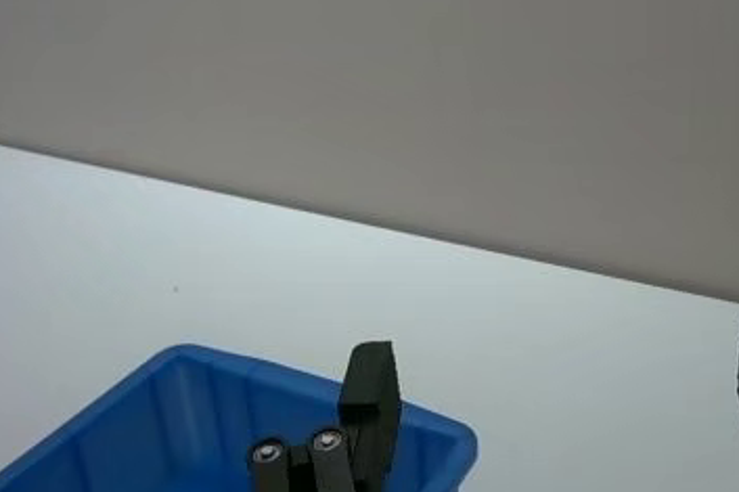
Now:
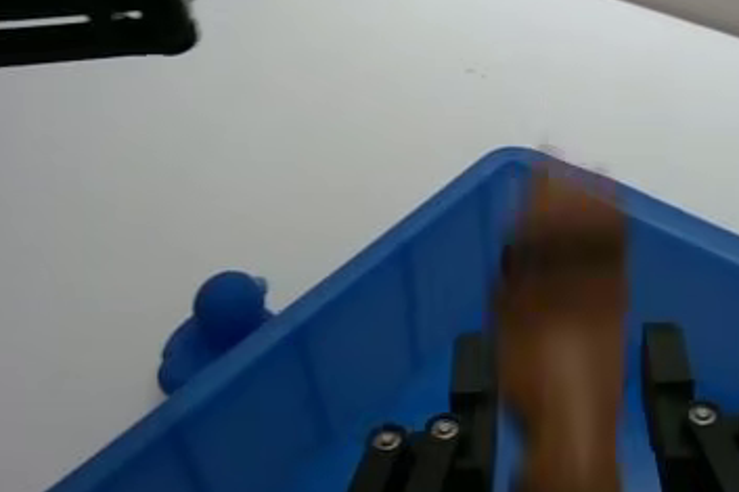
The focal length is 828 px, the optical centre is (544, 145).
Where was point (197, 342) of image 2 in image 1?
out of view
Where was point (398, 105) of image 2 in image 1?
[105, 327]
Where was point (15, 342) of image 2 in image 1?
out of view
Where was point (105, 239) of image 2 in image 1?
out of view
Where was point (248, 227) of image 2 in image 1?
out of view
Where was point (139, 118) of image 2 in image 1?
out of view
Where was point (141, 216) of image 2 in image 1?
out of view
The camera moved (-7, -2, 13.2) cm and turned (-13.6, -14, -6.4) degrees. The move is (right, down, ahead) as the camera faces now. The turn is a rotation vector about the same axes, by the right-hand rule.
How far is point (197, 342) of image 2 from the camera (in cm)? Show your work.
Match in image 1: out of view, so can't triangulate
Depth by eye ~ 32.3 cm
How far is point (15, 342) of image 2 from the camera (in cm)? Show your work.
Match in image 1: out of view, so can't triangulate
Depth by eye ~ 35.3 cm
